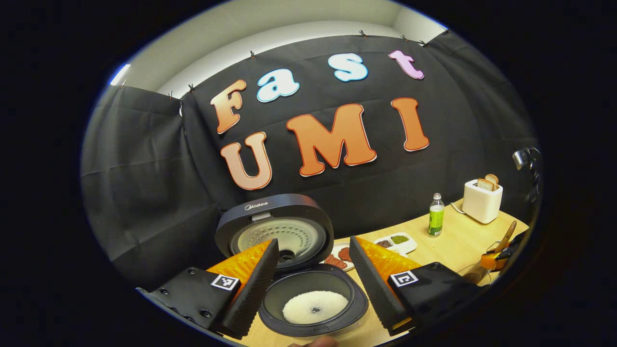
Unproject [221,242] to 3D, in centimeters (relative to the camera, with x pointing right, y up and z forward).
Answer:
(-16.3, -14.0, 22.6)

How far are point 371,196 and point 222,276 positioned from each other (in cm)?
66.6

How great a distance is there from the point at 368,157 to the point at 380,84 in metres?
0.412

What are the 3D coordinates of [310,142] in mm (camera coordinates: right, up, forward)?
(4, 162, 653)

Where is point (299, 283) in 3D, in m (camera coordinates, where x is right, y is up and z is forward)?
(-0.026, -0.329, 0.319)

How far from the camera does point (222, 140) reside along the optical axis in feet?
2.522

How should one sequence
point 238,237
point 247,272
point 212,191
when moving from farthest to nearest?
point 212,191 → point 238,237 → point 247,272

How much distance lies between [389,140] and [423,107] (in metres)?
0.300

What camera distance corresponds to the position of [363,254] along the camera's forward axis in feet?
0.332

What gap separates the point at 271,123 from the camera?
0.689 meters

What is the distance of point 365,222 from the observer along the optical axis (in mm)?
665

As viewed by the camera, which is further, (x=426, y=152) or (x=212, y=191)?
(x=212, y=191)

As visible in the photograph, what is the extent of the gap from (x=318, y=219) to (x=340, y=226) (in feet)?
1.625

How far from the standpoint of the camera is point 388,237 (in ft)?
1.776

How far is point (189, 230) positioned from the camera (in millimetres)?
604

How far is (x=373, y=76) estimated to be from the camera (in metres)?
0.543

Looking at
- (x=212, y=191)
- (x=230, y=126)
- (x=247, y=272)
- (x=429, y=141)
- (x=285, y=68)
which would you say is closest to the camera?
(x=247, y=272)

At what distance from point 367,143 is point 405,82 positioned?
0.444 m

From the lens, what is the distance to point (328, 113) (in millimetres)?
622

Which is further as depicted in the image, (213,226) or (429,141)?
(213,226)

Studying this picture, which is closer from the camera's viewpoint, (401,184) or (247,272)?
(247,272)

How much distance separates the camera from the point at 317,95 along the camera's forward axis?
24.34 inches

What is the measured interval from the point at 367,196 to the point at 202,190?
97.0 centimetres
